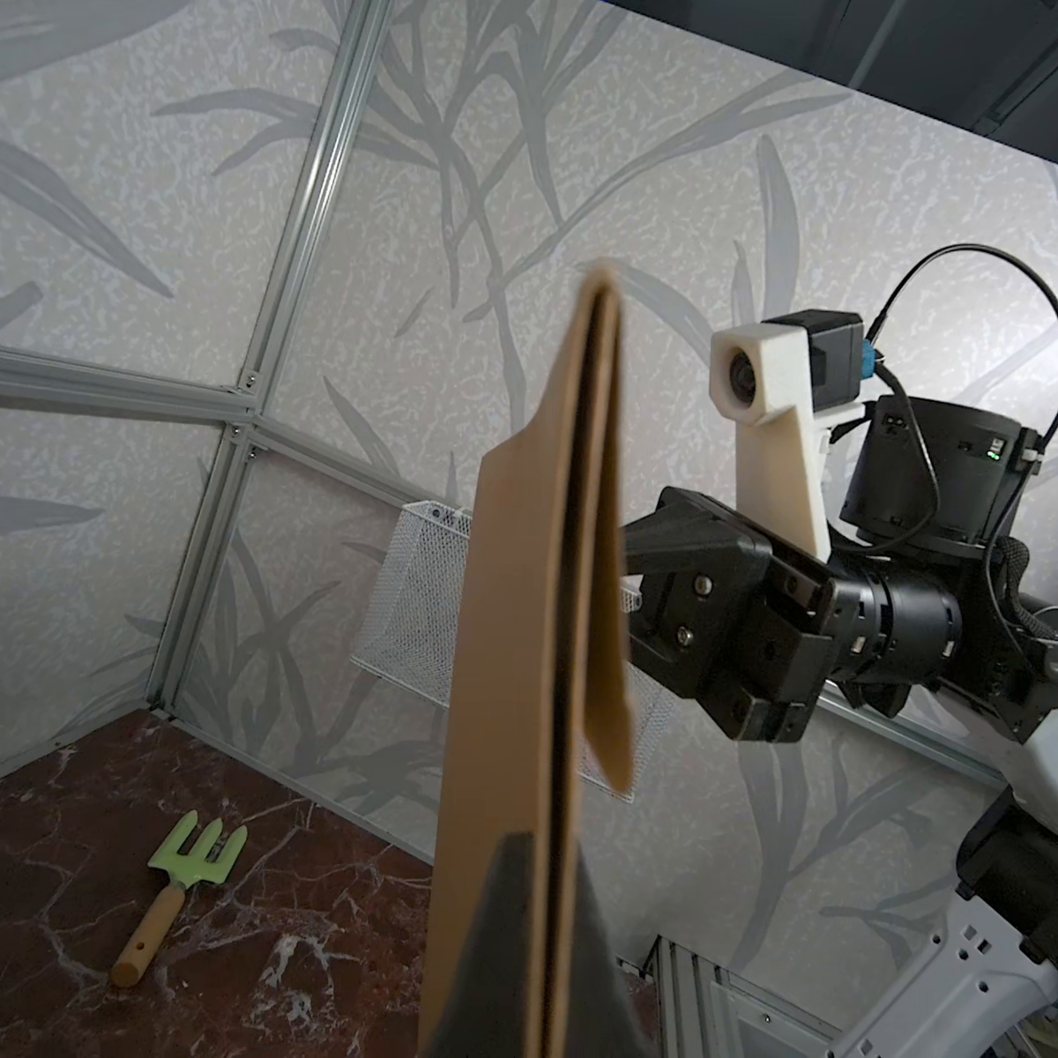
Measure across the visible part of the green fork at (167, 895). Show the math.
Real size ≈ 16.6 cm
Opposite edges: (111, 969), (222, 824)
Size in pixels = sqrt((222 - 111)^2 + (969 - 824)^2) = 183 px
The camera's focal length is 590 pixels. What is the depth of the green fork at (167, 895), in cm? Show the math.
Depth = focal length * real size / size in pixels = 590 * 16.6 / 183 = 53.5 cm
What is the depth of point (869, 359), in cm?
23.0
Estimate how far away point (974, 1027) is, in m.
0.40
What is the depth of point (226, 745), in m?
0.77
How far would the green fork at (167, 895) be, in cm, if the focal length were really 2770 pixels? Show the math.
Depth = focal length * real size / size in pixels = 2770 * 16.6 / 183 = 251.3 cm
